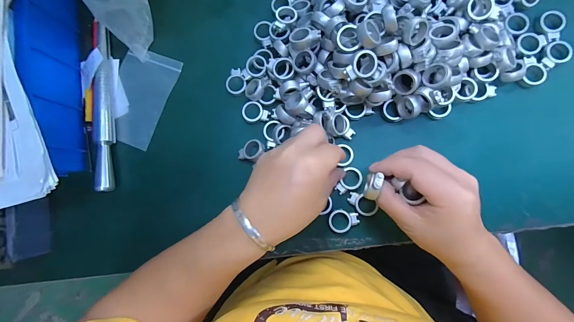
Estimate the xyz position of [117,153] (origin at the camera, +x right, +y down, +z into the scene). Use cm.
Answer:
(-22.0, -1.0, 35.8)

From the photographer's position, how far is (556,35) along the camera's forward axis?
310 millimetres

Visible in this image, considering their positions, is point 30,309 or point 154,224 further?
point 30,309

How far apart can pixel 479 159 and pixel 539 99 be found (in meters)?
0.097

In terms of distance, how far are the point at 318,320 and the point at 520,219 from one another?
25.0cm

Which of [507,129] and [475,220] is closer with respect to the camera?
[475,220]

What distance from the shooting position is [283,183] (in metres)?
0.226

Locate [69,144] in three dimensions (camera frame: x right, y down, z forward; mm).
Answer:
(-266, -20, 335)

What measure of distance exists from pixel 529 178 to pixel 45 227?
59.9 centimetres

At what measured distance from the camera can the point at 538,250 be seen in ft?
3.765

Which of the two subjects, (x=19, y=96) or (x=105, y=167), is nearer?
(x=19, y=96)

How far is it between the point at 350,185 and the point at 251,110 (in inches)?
5.84

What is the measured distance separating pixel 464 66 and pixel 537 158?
137 mm

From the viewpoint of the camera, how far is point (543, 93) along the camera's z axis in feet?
1.045

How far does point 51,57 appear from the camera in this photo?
0.324 meters

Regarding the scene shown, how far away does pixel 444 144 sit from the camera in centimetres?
32.8

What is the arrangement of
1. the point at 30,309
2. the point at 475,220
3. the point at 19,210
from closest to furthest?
the point at 475,220 → the point at 19,210 → the point at 30,309

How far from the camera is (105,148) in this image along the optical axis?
34.4 centimetres

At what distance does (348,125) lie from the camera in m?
0.322

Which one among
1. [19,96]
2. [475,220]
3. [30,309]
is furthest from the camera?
[30,309]

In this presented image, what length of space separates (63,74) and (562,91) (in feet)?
1.950

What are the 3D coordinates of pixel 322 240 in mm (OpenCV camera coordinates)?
(42, 93, 323)

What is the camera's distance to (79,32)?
0.368m
